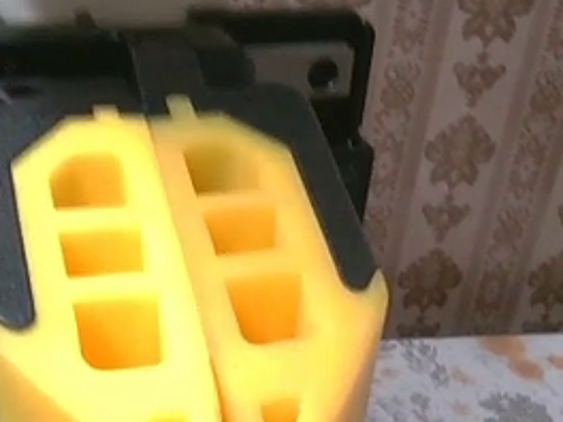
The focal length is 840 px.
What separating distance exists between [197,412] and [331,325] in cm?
2.1

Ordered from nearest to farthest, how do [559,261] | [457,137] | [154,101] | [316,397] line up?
[316,397], [154,101], [457,137], [559,261]

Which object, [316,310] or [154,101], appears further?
[154,101]

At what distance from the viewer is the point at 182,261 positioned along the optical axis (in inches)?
4.07

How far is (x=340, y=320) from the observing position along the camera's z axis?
10.3 cm

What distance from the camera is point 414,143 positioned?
773 millimetres

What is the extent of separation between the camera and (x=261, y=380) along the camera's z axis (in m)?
0.10

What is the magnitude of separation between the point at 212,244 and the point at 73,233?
1.8 cm

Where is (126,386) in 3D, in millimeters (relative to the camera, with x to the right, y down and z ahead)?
(-17, 20, 90)

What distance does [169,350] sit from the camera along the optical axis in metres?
0.10

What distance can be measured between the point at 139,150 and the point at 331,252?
3.0 centimetres

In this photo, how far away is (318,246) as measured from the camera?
0.362 feet

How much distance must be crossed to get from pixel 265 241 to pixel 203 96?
0.085 ft

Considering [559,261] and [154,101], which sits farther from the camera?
[559,261]

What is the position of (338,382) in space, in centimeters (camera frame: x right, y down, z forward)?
(0.7, 2.0, 9.7)

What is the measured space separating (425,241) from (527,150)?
0.13 meters

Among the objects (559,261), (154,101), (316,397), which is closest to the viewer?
(316,397)

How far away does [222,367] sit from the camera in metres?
0.10

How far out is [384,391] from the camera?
702 millimetres

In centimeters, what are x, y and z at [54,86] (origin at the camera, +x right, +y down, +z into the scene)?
(-3.5, -1.9, 12.9)

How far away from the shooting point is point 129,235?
0.11m
